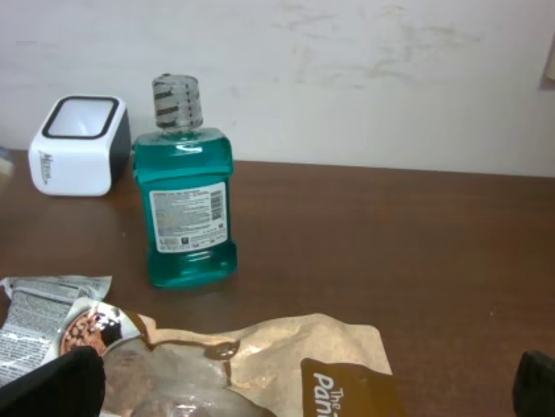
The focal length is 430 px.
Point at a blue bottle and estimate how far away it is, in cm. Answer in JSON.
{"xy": [183, 153], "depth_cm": 31.6}
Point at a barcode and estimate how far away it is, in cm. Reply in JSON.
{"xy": [215, 194], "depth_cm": 34.4}
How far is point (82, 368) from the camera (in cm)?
8.6
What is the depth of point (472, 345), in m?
0.334
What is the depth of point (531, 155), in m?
0.639
